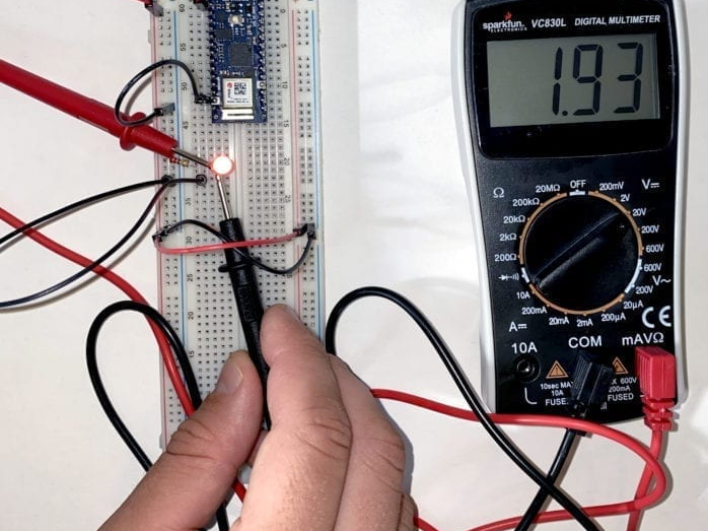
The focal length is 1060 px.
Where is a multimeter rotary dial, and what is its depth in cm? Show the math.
Pixel: (580, 253)
Endpoints: (554, 308), (607, 195)
Apparent size = √((607 - 554)² + (308 - 195)²) = 125 px
Real size ≈ 3.9 cm
Distance from the camera = focal length × real size / apparent size = 1060 × 3.9 / 125 = 33.1 cm
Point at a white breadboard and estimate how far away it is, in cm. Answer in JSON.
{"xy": [251, 185], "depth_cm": 34.3}
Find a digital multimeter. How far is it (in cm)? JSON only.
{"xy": [574, 182], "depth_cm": 33.3}
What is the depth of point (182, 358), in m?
0.34
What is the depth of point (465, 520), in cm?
35.6
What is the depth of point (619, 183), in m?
0.34
